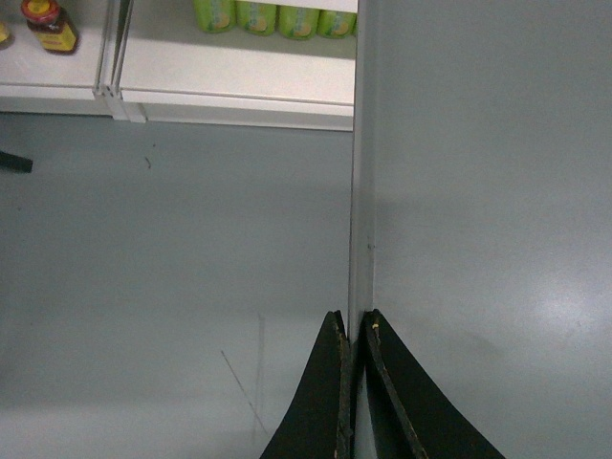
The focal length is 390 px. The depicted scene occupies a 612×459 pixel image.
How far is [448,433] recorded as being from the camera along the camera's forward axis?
0.063 m

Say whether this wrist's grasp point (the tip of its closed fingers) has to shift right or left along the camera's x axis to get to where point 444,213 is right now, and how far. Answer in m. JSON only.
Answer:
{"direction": "right", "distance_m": 0.027}

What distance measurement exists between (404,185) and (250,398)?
33.46 inches

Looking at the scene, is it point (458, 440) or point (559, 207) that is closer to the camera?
point (458, 440)

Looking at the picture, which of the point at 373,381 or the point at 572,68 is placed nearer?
the point at 373,381

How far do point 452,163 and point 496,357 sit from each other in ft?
0.186

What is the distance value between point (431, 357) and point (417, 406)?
0.114ft

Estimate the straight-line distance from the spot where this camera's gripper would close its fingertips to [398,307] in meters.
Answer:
0.016

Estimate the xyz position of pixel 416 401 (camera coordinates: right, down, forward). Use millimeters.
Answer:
(18, 29, 68)

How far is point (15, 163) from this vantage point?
0.899 m

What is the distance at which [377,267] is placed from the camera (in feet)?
0.372

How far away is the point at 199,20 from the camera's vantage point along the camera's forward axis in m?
0.884

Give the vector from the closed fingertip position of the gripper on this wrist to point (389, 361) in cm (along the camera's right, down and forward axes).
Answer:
(0.6, 0.2, -2.2)

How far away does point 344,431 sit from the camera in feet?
0.228

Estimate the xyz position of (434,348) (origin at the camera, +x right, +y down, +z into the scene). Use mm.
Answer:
(31, 29, 102)

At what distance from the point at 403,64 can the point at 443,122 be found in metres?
0.024

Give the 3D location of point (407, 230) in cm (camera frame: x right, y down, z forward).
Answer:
(2.6, -0.2, 10.8)

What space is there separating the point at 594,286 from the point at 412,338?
6.8 centimetres

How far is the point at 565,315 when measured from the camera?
115mm

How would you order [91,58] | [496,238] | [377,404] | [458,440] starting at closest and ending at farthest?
1. [458,440]
2. [377,404]
3. [496,238]
4. [91,58]

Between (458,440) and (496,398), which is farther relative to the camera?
(496,398)

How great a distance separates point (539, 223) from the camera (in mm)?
115

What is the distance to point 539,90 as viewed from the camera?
0.404 feet

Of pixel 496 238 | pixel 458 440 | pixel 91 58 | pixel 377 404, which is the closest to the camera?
pixel 458 440

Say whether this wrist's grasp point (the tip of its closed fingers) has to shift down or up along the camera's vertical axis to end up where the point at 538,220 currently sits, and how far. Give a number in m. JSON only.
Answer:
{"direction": "up", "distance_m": 0.028}

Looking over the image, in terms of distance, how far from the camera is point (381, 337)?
8.5cm

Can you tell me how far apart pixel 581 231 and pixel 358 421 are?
0.090 metres
